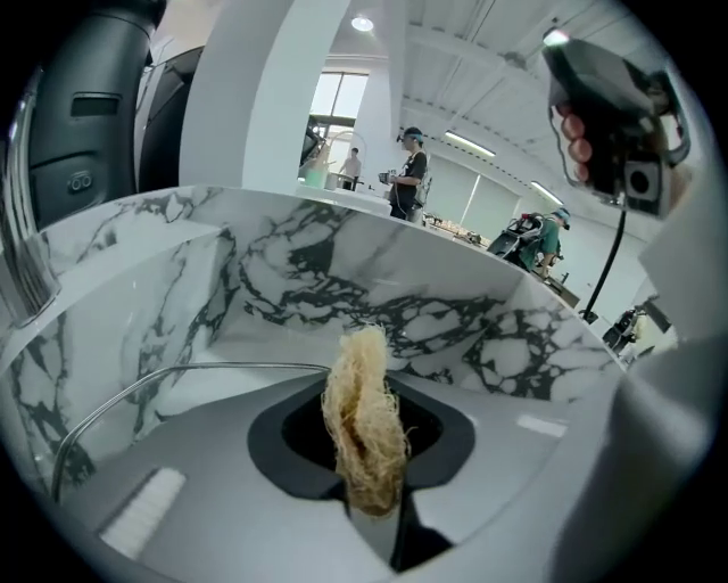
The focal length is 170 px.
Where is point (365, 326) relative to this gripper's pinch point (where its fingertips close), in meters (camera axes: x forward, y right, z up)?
(0.089, 0.000, 0.009)

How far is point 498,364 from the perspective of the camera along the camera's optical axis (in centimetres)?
13.7

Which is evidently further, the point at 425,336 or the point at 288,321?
the point at 288,321

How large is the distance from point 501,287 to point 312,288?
202 millimetres

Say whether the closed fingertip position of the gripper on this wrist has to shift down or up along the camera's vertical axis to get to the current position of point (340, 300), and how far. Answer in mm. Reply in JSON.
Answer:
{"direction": "up", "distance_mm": 41}

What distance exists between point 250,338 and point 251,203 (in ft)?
0.526

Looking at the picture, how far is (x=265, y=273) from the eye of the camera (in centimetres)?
18.7

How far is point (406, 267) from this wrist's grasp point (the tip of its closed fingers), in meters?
0.094

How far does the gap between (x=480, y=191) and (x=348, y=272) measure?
577.7 centimetres

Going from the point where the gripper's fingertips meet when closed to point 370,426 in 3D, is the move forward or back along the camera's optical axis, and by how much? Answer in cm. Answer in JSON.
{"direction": "back", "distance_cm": 3.5}

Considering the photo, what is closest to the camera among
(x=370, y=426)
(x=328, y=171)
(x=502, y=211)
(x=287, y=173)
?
(x=370, y=426)

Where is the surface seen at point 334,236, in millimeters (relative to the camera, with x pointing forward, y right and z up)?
(152, -22, 48)

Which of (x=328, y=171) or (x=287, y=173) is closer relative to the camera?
(x=287, y=173)

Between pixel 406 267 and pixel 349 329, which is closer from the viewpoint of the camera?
pixel 406 267

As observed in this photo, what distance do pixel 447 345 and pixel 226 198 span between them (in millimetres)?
311

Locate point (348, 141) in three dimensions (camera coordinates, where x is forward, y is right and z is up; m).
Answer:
(4.022, -0.281, 4.206)

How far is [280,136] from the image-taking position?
27.6 cm

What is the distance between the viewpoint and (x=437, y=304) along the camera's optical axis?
0.170 m

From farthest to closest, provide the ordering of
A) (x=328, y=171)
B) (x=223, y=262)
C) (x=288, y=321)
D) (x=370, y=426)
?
(x=328, y=171) → (x=288, y=321) → (x=223, y=262) → (x=370, y=426)

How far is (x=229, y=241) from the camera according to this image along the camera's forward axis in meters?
0.163

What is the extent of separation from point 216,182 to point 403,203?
6.162ft

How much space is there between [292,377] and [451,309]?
0.185 meters

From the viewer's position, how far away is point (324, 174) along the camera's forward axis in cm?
79.3

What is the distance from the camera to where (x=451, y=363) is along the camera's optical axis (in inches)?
8.19

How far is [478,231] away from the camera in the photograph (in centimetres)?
436.6

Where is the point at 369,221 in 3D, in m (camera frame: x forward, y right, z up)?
(0.141, 0.009, 0.057)

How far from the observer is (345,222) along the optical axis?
0.474 feet
